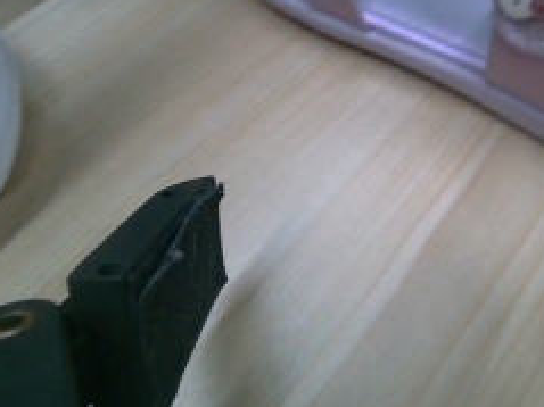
> Out of point (x=87, y=351) and point (x=367, y=317), which one is the farther away?
point (x=367, y=317)
> How far off is point (x=301, y=114) from whoever took this picture in inches?
5.6
> Which is closer to where the photo was taken from, point (x=35, y=267) or point (x=210, y=269)?
point (x=210, y=269)
> Point (x=447, y=60) — depth in inches?
5.2
> What's the depth of point (x=294, y=264) in this frame in inches?
4.8
> Checking: how far is point (x=294, y=264) from point (x=367, y=317) in inches?
0.9
